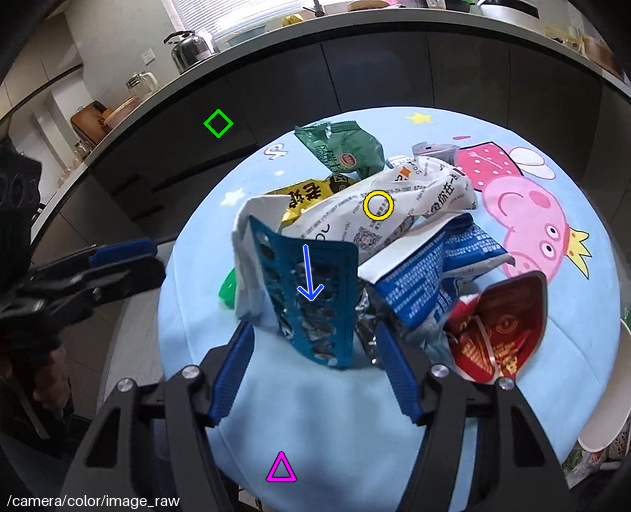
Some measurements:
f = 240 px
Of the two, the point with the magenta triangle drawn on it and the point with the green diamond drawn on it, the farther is the point with the green diamond drawn on it.
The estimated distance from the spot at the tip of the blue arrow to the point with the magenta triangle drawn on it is 120 millimetres.
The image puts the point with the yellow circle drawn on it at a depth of 120 millimetres.
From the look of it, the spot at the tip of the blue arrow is 121 millimetres from the camera.
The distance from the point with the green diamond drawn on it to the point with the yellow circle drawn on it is 915 millimetres.
